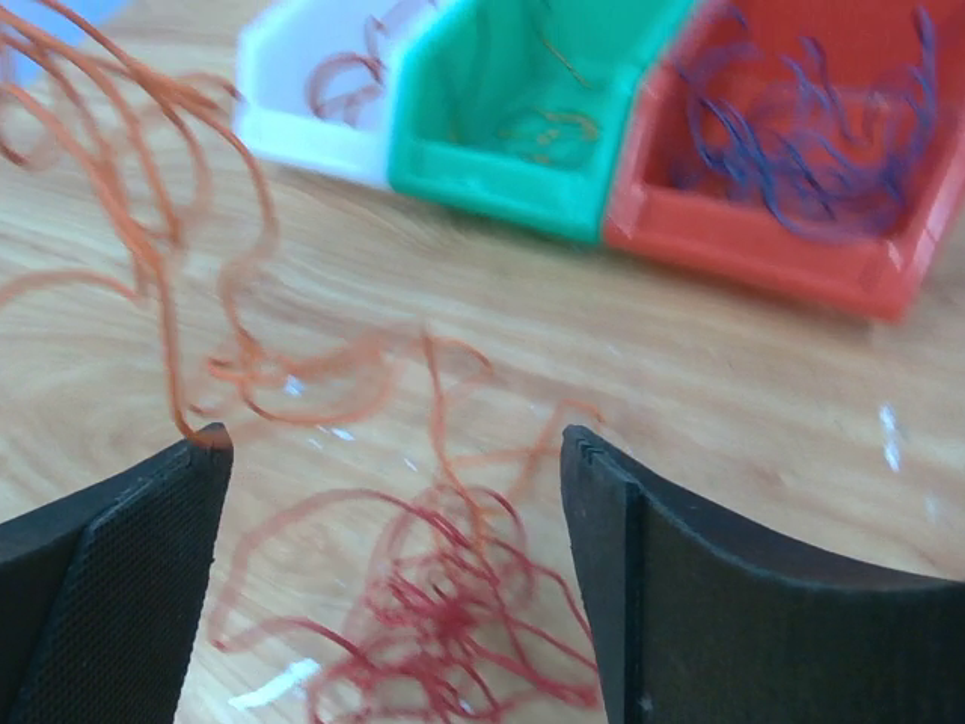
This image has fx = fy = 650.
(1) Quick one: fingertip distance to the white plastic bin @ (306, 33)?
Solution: 35.2 centimetres
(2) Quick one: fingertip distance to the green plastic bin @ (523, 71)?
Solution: 33.5 centimetres
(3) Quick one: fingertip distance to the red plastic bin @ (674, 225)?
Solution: 18.6 centimetres
